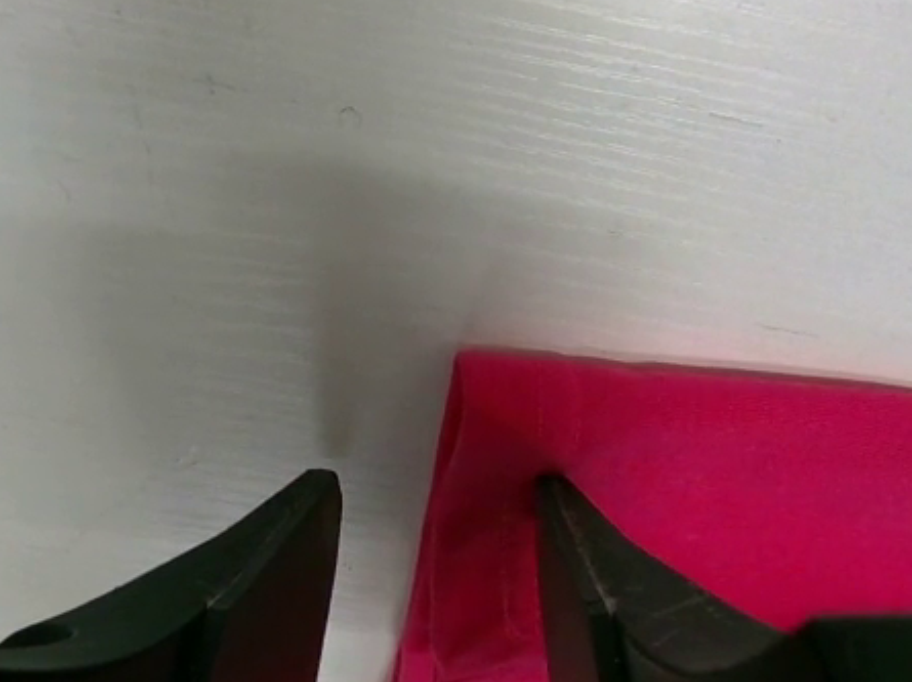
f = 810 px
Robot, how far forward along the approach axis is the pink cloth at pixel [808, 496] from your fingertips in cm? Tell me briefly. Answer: Still 0.7cm.
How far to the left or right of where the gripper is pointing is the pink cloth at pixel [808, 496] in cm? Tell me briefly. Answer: Roughly 7.6cm right for the pink cloth at pixel [808, 496].
